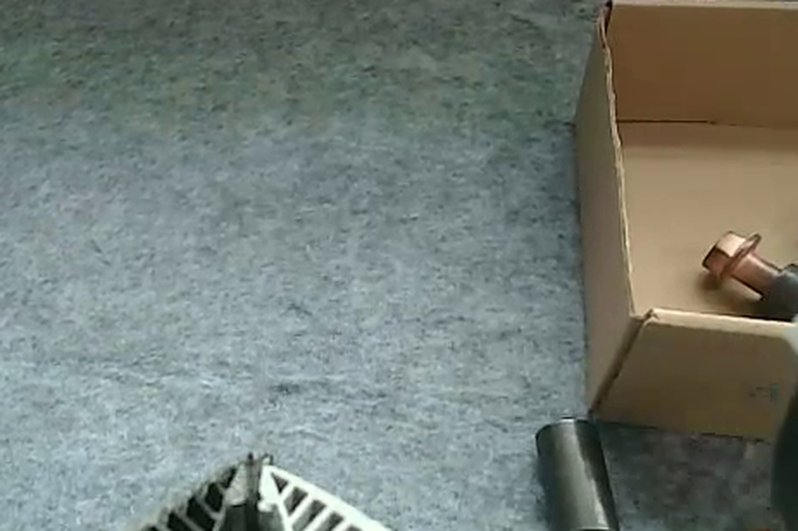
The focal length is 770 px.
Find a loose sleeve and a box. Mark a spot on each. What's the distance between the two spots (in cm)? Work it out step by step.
Loose sleeve: pixel (576, 485), depth ≈ 21.3 cm
Box: pixel (612, 199), depth ≈ 23.4 cm
Gap in the image plane ≈ 8.5 cm
Depth gap = 23.4 − 21.3 = 2.1 cm
Total distance = √(gap in the image plane² + depth gap²) = √(8.5² + 2.1²) = 8.8 cm
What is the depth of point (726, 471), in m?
0.229
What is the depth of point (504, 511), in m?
0.226
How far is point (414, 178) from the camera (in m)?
0.310
